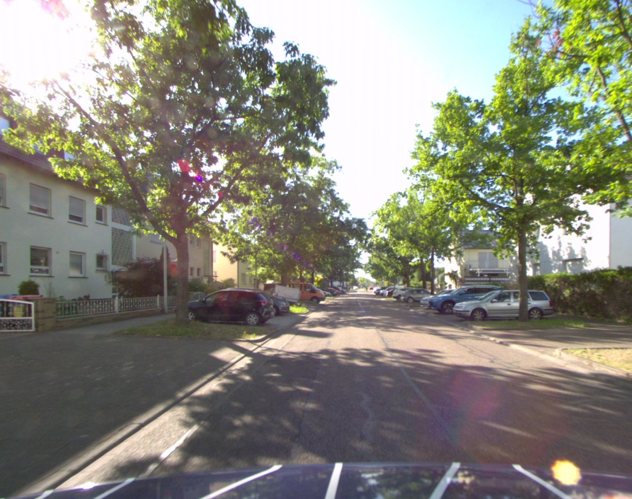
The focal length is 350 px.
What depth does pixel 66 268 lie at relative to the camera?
18.1m

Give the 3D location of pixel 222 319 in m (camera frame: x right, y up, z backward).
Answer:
(-3.71, -2.86, -14.00)

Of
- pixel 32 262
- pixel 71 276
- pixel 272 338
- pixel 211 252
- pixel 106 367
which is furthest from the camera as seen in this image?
pixel 211 252

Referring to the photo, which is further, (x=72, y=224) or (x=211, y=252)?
(x=211, y=252)

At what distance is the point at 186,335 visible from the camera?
10.8 m

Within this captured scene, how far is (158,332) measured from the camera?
11271 mm

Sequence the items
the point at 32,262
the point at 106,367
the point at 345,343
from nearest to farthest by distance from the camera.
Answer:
the point at 106,367
the point at 345,343
the point at 32,262

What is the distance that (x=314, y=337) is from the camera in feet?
37.6

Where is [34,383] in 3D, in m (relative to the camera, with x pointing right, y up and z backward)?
(-4.77, -2.32, -6.04)

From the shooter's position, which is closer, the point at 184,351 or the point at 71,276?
the point at 184,351

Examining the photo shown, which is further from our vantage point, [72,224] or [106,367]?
[72,224]

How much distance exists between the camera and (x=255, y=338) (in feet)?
36.6

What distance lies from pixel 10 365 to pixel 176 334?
4204 mm

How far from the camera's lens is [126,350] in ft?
29.3

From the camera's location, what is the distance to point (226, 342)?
10289 mm

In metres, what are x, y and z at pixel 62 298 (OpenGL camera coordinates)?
(-11.24, -2.30, -16.19)

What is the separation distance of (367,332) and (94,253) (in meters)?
16.2

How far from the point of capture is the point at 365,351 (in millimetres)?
8771

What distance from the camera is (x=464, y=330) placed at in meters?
13.1

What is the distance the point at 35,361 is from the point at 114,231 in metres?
15.8

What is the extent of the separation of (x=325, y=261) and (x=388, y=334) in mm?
37205

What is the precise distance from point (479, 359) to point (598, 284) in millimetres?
10310

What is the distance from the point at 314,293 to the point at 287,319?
14.8m
